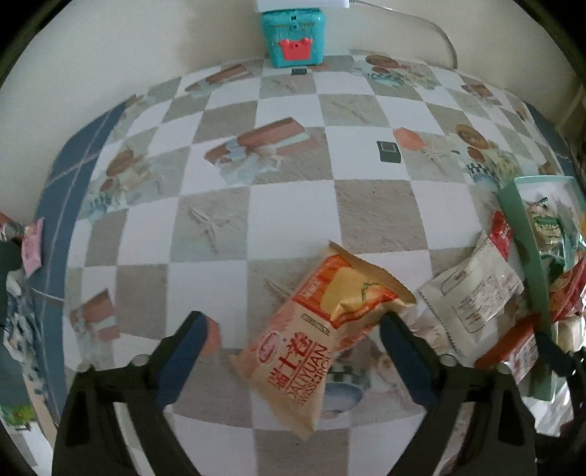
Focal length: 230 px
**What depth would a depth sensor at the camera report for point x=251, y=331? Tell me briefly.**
In camera coordinates, point x=251, y=331 has a depth of 14 cm.

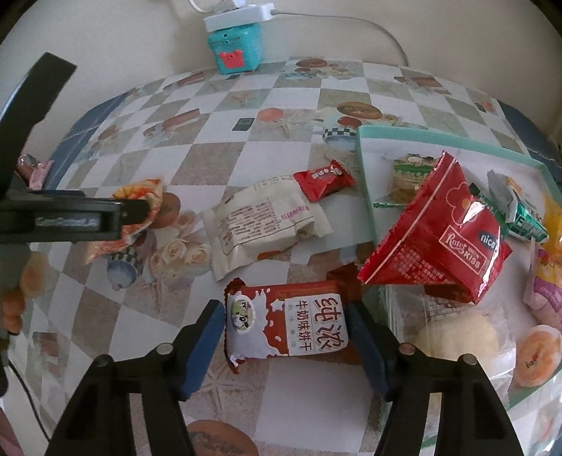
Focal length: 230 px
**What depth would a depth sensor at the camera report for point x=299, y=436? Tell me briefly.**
In camera coordinates, point x=299, y=436 has a depth of 10 cm.

